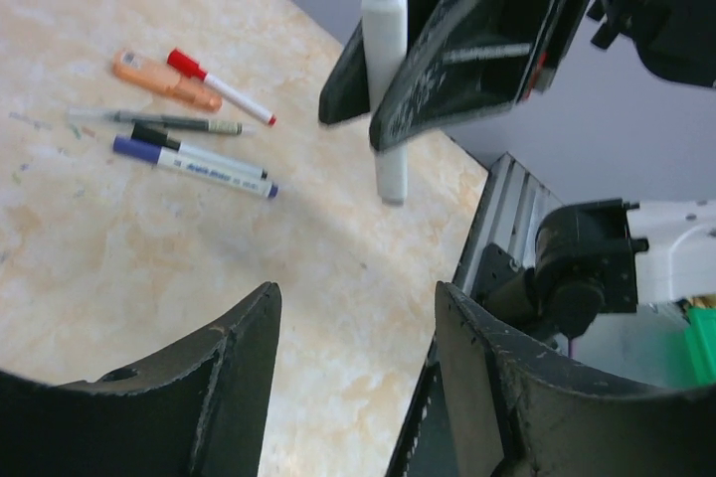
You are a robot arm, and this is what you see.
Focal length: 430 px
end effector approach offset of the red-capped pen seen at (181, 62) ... 275 mm
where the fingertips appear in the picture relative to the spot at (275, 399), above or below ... above
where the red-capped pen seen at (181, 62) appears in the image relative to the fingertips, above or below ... above
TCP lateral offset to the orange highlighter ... left: 170 mm
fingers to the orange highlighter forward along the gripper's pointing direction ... 238 mm
